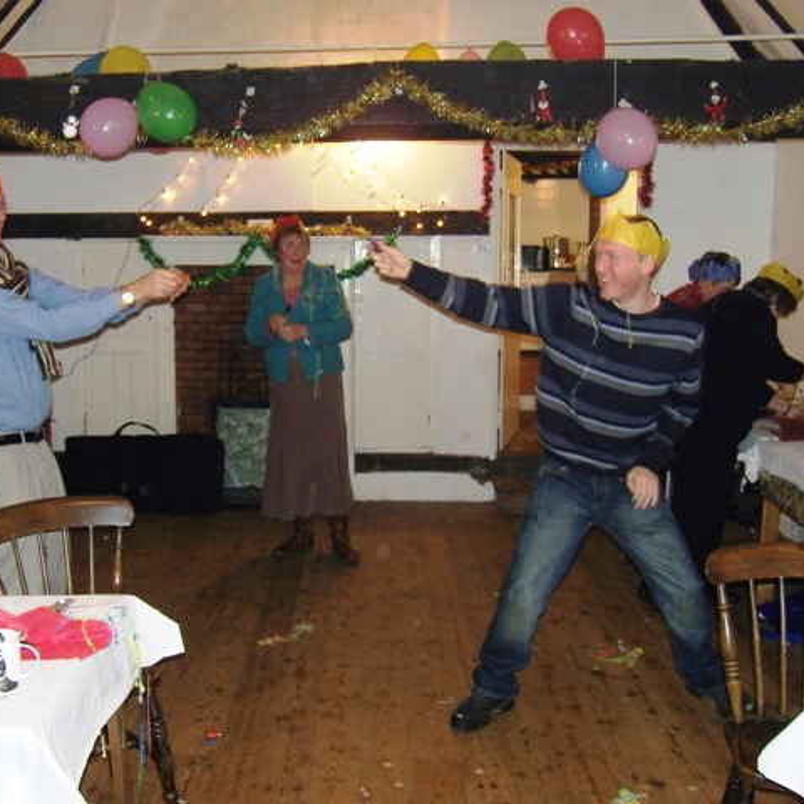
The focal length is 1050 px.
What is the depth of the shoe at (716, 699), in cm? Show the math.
Opposite edges: (686, 686), (754, 714)
Physical size parallel to the image plane ≈ 24.4 cm
Apparent size = √((754 - 686)² + (714 - 686)²) = 74 px
Depth = focal length · physical size / apparent size = 1050 · 24.4 / 74 = 346.2 cm
